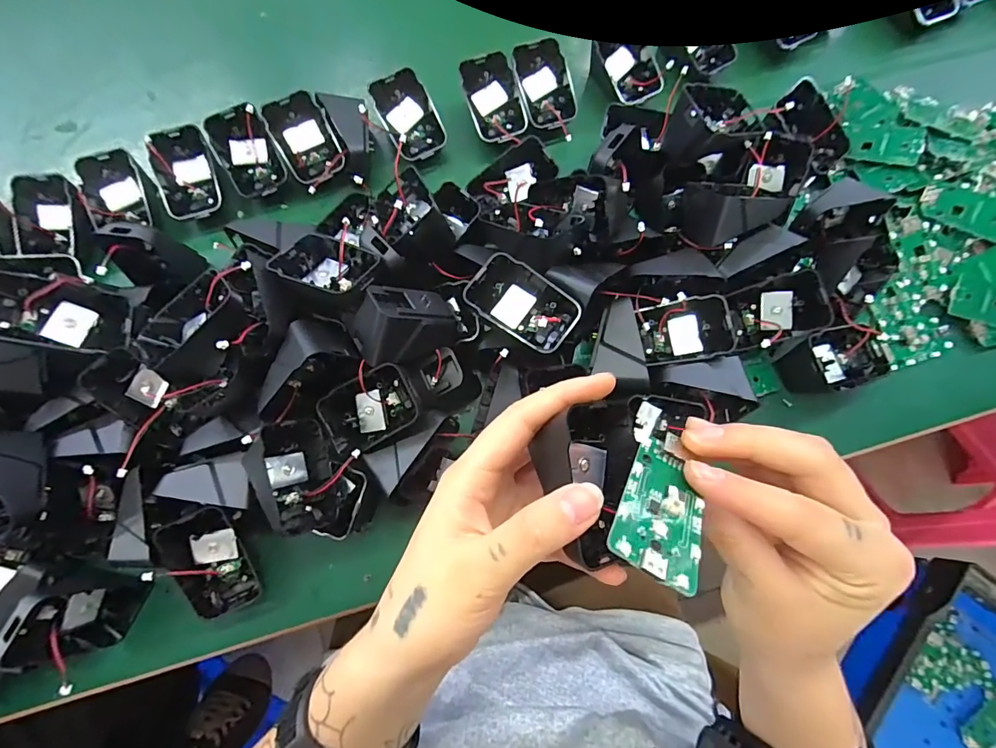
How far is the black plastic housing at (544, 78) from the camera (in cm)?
39.5
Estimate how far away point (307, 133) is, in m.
0.368
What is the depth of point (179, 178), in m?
0.357
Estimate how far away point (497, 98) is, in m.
0.375
